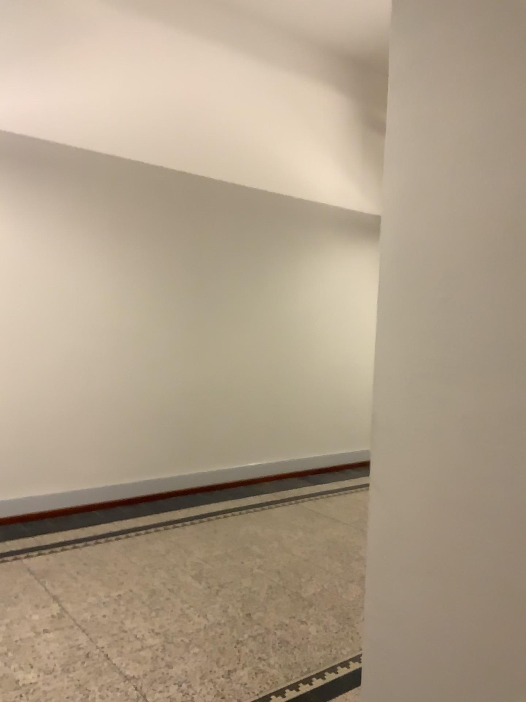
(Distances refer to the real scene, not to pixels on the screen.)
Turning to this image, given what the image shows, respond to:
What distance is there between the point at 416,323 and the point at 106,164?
3.92 m

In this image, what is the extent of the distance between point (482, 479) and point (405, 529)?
0.33 metres

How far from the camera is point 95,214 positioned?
16.1 ft

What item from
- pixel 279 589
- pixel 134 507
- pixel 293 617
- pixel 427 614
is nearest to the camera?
pixel 427 614

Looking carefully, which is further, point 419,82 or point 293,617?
point 293,617

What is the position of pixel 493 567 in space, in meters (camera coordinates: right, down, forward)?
(0.62, 0.60, 1.57)

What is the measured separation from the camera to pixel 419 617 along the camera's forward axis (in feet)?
5.79

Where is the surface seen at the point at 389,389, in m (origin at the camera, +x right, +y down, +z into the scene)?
(0.41, 0.15, 1.89)

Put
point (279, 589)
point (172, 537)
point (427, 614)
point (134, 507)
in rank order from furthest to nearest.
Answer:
point (134, 507) > point (172, 537) > point (279, 589) > point (427, 614)

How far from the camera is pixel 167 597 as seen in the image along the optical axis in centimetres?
334

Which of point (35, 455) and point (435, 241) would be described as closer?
point (435, 241)

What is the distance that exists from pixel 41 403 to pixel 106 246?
1399mm

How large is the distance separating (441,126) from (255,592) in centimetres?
277

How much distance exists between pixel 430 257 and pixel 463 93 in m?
0.47

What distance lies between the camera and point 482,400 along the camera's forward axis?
161 cm

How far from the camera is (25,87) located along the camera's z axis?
4492mm

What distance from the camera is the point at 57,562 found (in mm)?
3762

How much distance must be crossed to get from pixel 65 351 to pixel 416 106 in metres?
3.70

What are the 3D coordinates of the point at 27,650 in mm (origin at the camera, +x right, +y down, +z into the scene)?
(-1106, 1444, 2777)

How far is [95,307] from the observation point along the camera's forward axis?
4922 millimetres

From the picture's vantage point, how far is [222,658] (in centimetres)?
278

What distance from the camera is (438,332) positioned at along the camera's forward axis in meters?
1.74
